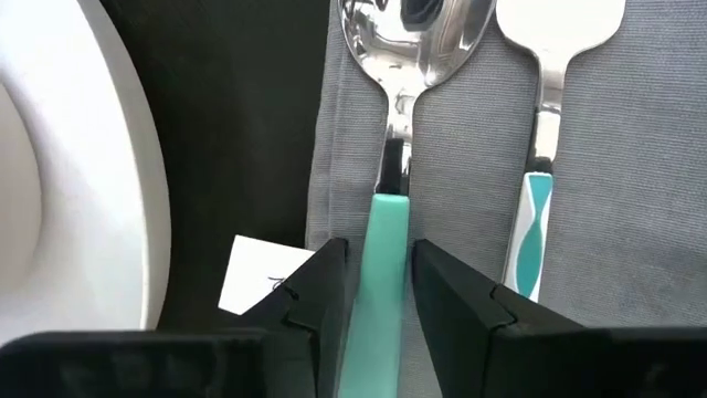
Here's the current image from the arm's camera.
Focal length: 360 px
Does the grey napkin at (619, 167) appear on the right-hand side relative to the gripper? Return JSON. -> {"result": true}
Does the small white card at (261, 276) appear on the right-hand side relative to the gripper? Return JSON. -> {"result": false}
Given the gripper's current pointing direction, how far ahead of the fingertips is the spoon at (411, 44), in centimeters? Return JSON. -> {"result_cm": 0.8}
